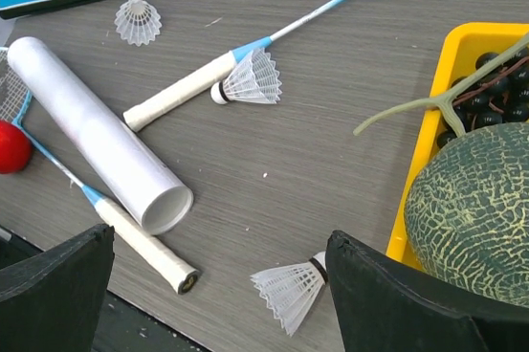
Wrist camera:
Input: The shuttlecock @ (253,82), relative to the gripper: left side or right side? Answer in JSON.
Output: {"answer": "right"}
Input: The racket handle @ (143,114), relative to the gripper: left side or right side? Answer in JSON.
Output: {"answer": "left"}
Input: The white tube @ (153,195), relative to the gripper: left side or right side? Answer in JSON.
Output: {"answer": "left"}
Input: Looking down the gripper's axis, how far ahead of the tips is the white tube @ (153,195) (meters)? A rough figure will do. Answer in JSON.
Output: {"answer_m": 0.16}
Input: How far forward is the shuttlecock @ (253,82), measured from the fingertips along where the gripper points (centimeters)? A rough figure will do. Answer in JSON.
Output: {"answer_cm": 26}
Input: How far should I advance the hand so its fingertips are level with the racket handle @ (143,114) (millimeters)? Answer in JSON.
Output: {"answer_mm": 297}
